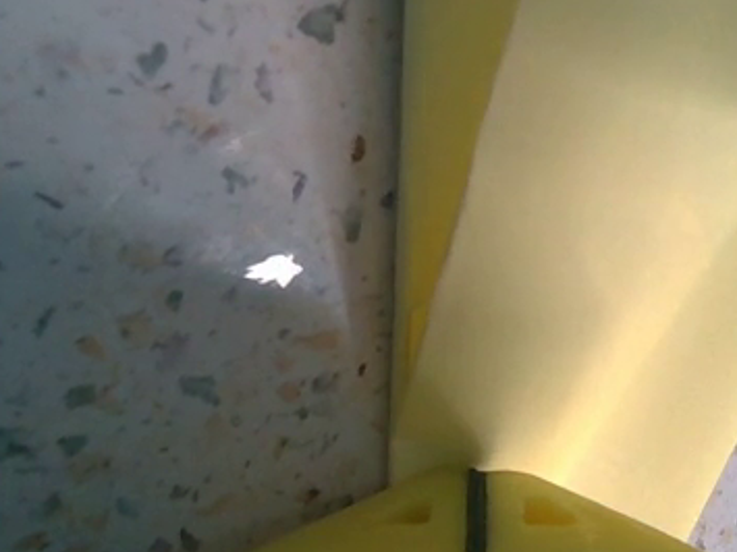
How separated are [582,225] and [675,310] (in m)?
0.03

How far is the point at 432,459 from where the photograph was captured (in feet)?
0.29

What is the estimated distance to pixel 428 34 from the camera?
0.228 ft

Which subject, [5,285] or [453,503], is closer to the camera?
[5,285]

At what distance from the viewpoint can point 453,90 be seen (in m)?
0.07

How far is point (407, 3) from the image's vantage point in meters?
0.07

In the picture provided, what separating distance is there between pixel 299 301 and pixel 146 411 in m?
0.02

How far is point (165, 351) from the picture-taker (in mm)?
69

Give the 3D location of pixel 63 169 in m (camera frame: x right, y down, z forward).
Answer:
(-0.021, -0.008, 0.060)

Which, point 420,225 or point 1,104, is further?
point 420,225

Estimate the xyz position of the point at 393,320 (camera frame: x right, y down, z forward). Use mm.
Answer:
(3, 4, 82)

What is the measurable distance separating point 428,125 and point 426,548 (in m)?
0.04

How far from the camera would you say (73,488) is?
6.8 cm

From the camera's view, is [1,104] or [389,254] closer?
[1,104]

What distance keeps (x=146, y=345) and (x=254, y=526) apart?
0.075ft

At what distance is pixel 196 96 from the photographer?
0.06 meters

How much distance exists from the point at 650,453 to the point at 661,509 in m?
0.01

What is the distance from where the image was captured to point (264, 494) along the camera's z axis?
0.08m

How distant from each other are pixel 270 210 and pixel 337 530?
0.101 feet

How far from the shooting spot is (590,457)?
0.346 feet

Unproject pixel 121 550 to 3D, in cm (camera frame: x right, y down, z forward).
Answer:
(-2.0, 2.3, 7.2)
